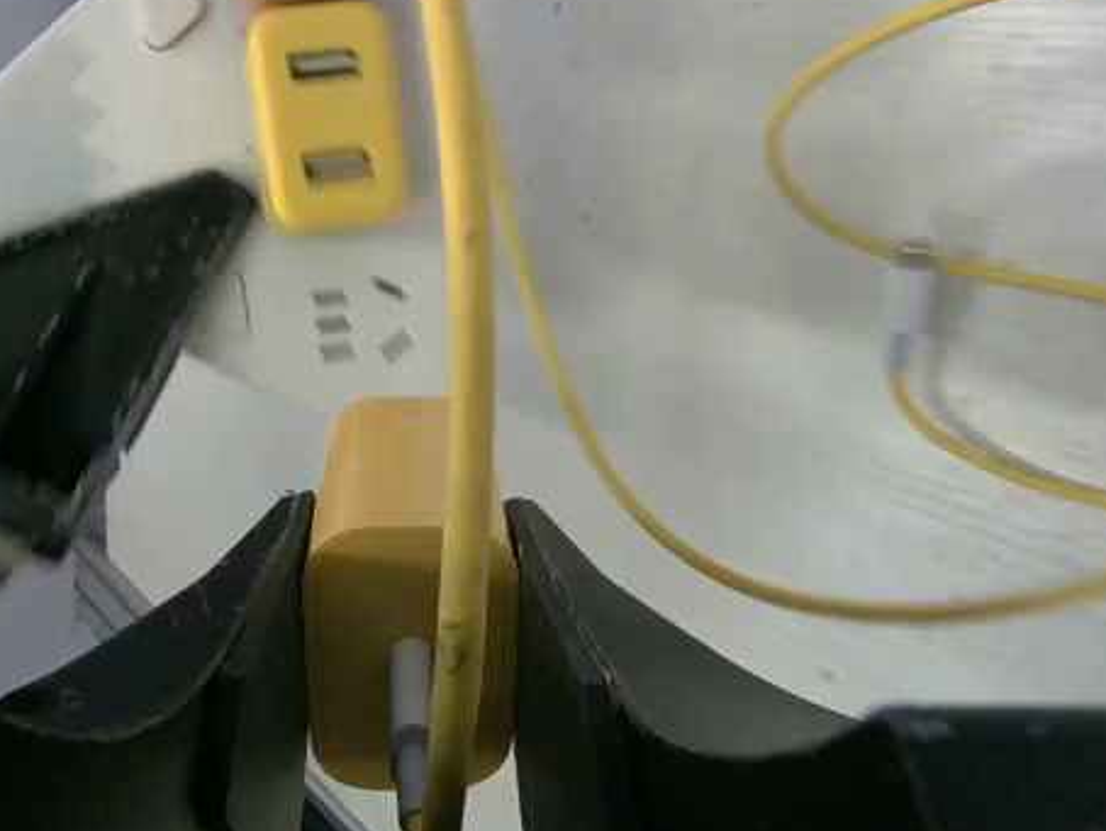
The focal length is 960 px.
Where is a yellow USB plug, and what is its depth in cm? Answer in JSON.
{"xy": [322, 69], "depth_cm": 16.8}
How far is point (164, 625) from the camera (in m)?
0.09
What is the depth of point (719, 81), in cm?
24.9
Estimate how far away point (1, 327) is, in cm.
19.9
